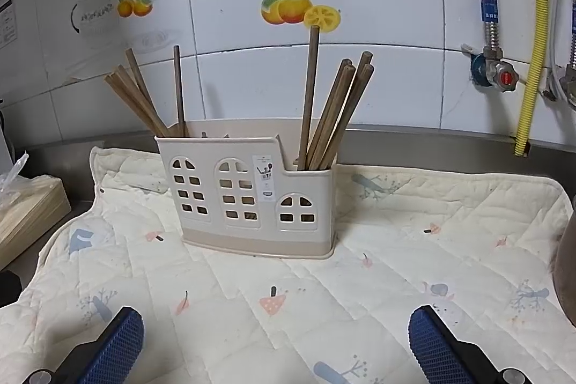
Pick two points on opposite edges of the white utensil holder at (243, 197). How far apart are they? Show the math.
Actual span ≈ 15.4 cm
Opposite edges: (245, 119), (245, 253)
Apparent span = 253 - 119 = 134 px
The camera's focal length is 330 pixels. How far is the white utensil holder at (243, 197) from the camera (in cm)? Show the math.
Distance = focal length · actual span / apparent span = 330 · 15.4 / 134 = 37.9 cm
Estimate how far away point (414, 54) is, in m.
0.349
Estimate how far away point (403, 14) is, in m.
0.325
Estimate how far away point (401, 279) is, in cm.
32.5
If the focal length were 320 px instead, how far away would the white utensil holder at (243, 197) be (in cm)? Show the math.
Distance = focal length · actual span / apparent span = 320 · 15.4 / 134 = 36.8 cm
